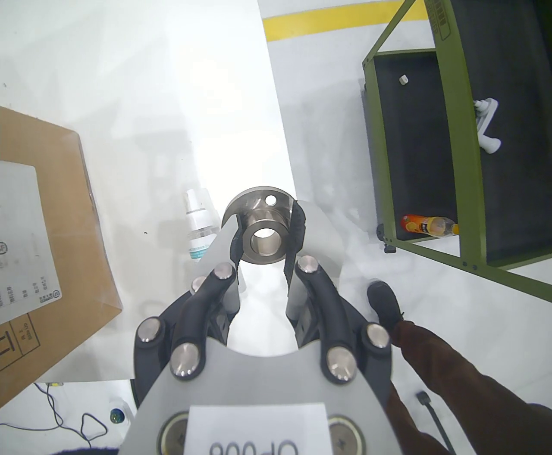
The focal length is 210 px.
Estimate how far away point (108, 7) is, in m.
0.224
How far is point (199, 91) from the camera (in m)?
0.235
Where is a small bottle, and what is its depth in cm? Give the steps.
Position in the image: (202, 226)
Edge pixels: (188, 226), (213, 223)
Size in pixels = √((213 - 188)² + (226 - 223)²) = 25 px
Actual size ≈ 2.7 cm
Depth = focal length · actual size / size in pixels = 210 · 2.7 / 25 = 22.7 cm
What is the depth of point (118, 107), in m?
0.238
